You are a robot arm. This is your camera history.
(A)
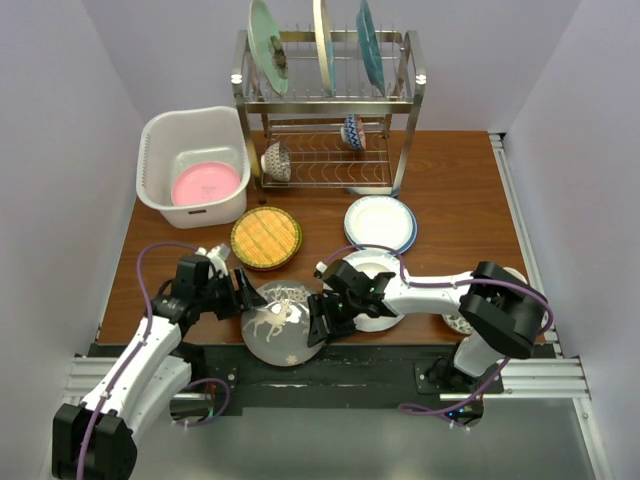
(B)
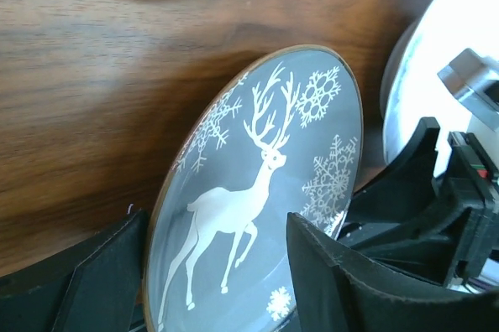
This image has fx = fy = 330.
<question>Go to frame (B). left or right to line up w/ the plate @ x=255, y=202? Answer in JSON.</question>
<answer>{"result": "right"}</answer>
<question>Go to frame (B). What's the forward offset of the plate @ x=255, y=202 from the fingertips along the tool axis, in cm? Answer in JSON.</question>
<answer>{"result_cm": 4.2}</answer>
